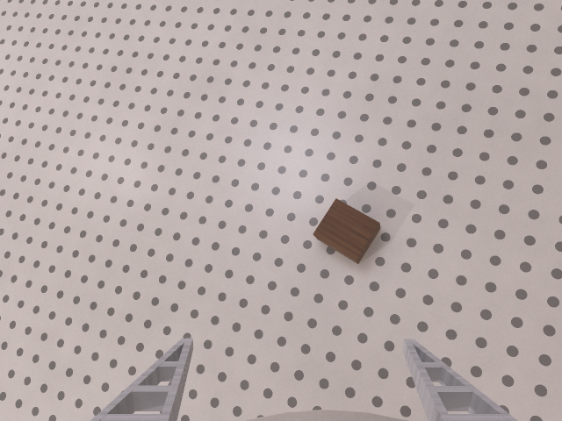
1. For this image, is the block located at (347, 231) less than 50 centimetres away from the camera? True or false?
True
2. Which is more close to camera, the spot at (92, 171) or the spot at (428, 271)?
spot at (428, 271)
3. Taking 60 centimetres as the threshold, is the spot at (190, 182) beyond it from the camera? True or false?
False
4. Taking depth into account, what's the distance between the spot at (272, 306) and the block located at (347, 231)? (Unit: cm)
7.6
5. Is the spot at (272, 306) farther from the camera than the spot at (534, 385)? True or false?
True
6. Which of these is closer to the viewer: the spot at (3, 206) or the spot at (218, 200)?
spot at (218, 200)
